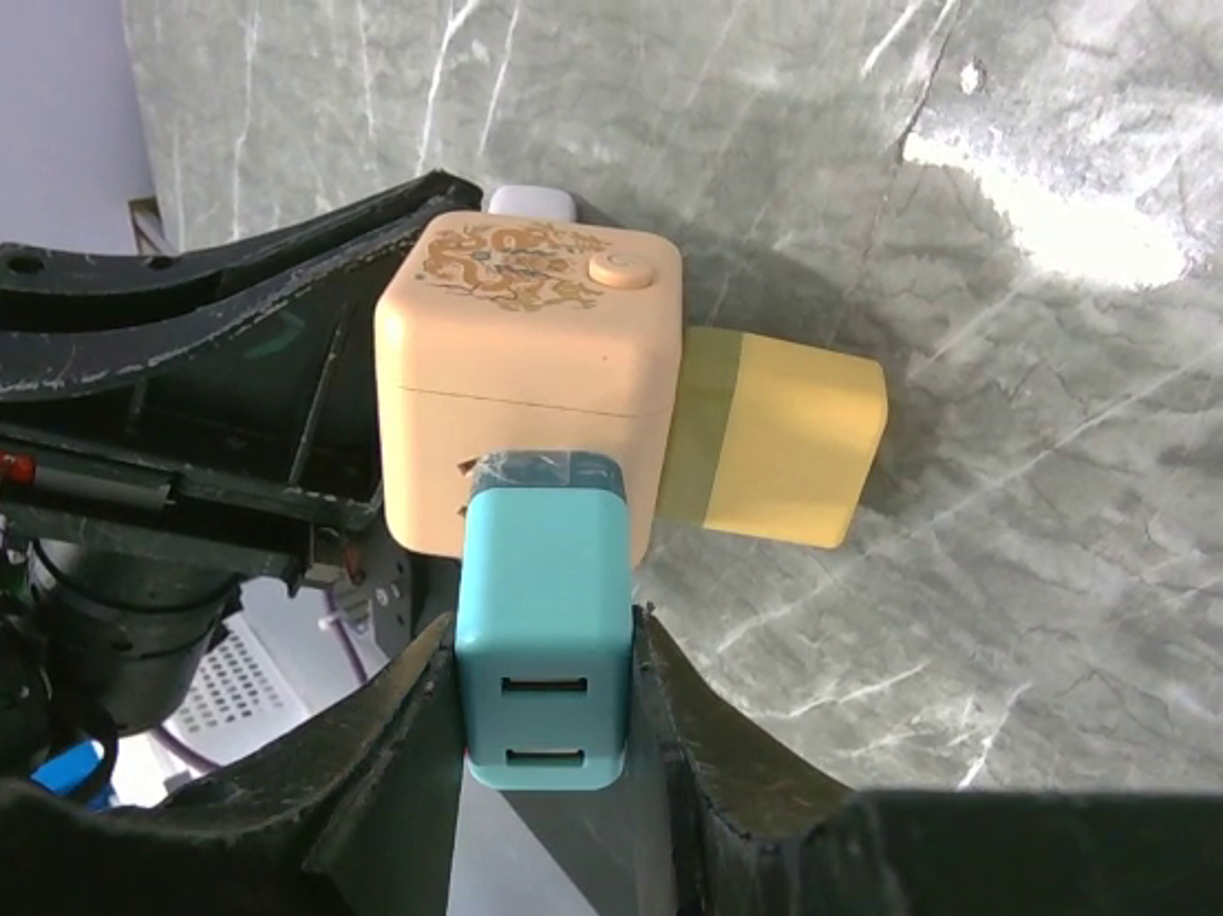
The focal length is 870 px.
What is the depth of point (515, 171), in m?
0.269
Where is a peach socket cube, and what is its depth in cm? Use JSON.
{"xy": [528, 354], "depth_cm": 14.5}
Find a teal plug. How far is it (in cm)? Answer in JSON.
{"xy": [544, 586], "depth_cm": 12.9}
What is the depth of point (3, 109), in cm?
53.4
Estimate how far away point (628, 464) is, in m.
0.152
